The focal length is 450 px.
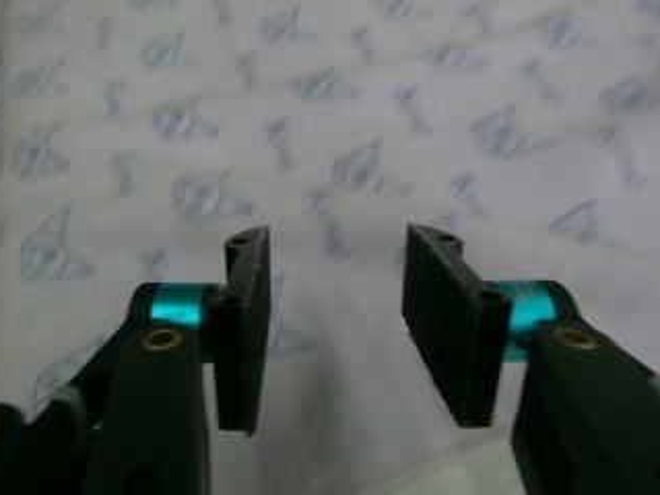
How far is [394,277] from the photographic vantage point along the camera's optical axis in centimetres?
14.6

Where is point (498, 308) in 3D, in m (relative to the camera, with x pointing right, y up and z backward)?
(0.026, -0.010, -0.073)

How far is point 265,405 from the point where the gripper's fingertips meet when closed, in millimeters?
42

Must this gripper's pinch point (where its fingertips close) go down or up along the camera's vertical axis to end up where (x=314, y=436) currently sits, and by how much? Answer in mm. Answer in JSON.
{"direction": "down", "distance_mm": 42}

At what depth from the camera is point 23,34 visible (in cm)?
22.0

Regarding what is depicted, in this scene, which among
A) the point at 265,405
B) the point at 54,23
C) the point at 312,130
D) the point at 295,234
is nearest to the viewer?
the point at 265,405

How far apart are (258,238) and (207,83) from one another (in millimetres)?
131

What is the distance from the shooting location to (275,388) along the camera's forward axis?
0.127 metres

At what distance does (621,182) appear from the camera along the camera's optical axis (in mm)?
174

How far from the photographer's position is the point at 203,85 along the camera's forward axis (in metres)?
0.197

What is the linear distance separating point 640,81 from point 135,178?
21.6 cm

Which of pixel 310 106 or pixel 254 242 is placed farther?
pixel 310 106

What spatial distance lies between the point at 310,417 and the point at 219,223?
7.3cm

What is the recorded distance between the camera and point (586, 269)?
153mm

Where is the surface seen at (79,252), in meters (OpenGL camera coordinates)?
(-0.088, -0.002, -0.149)

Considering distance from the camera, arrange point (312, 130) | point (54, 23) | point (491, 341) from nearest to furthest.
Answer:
1. point (491, 341)
2. point (312, 130)
3. point (54, 23)

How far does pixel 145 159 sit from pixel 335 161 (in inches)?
2.97

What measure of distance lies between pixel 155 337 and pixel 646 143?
0.650 feet

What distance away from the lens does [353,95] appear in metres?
0.193

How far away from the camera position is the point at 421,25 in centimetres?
22.0

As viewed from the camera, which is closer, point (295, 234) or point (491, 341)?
point (491, 341)

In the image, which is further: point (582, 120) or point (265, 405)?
point (582, 120)

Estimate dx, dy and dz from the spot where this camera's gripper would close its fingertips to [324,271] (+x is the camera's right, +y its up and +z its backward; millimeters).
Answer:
(-1, 1, -34)

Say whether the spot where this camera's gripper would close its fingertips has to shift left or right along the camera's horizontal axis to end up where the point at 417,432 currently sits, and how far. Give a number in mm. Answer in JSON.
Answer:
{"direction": "right", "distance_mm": 24}

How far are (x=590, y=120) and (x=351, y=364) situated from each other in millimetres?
143

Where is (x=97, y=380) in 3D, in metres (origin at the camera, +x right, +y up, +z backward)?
(-0.035, -0.020, -0.064)

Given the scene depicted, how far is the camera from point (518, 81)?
0.200 meters
